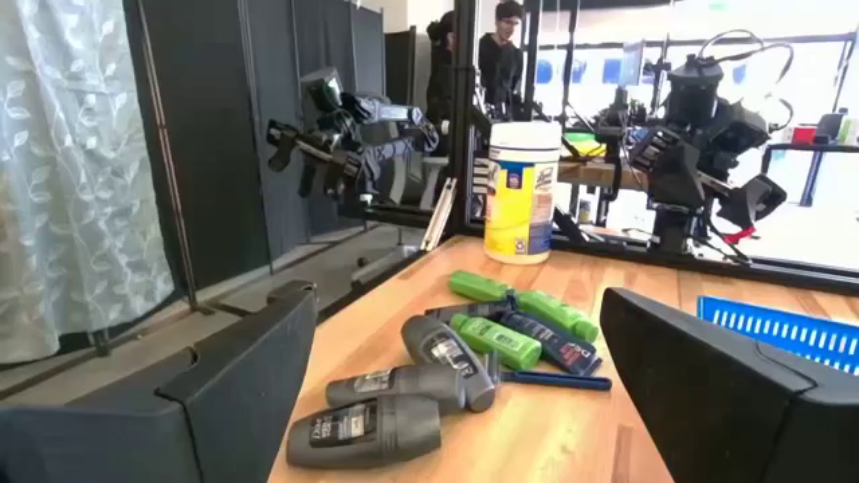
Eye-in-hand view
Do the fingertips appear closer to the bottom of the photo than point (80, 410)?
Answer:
no
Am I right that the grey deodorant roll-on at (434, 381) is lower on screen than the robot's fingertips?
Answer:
yes
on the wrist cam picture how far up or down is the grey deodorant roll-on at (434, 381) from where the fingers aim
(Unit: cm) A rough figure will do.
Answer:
down: 17
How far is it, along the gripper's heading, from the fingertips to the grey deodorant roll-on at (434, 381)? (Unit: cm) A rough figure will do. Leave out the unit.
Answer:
18
